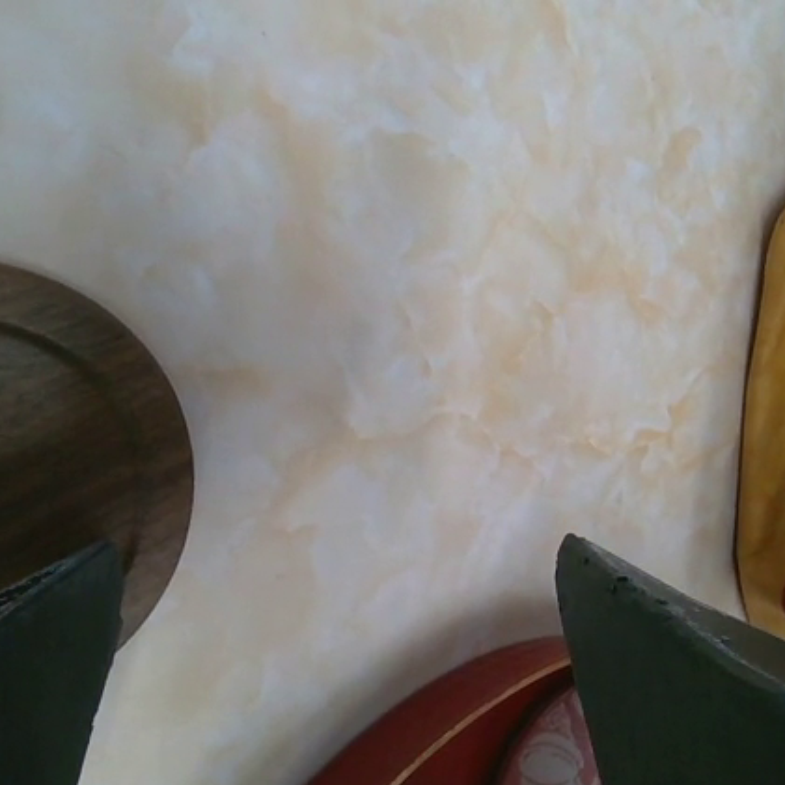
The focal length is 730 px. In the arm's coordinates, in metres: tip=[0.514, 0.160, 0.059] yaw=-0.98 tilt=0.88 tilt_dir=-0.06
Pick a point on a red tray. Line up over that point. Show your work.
Red tray: pixel (396, 763)
Going straight down, the gripper lands at: (251, 511)
Offset right in the image: about 0.032 m
Offset up in the image: about -0.071 m
Image right, in the arm's axes = (cos(yaw), sin(yaw)) = (cos(-0.98), sin(-0.98)) = (0.557, -0.830)
Image up, in the arm's axes = (-sin(yaw), cos(yaw)) = (0.830, 0.557)
Move = offset right * image right + offset up * image up = 0.032 * (0.557, -0.830) + (-0.071) * (0.830, 0.557) = (-0.041, -0.066) m
Target = tip + move = (0.514, 0.160) + (-0.041, -0.066) = (0.473, 0.094) m
Length of the move = sqrt((-0.041)^2 + (-0.066)^2) = 0.078 m
Lined up before moving (within 0.02 m)? 0.078 >= 0.02, so no
